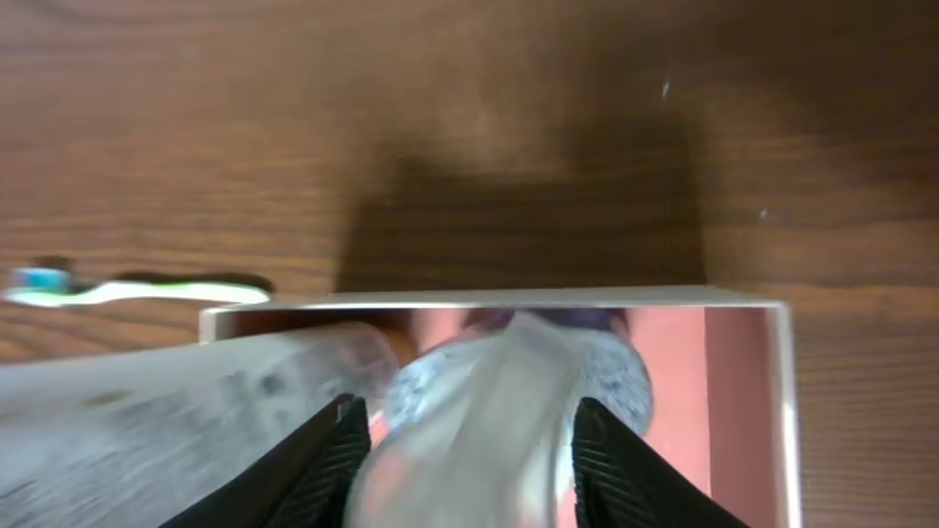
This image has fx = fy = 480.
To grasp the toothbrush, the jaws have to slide left.
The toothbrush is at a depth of 30.3 cm.
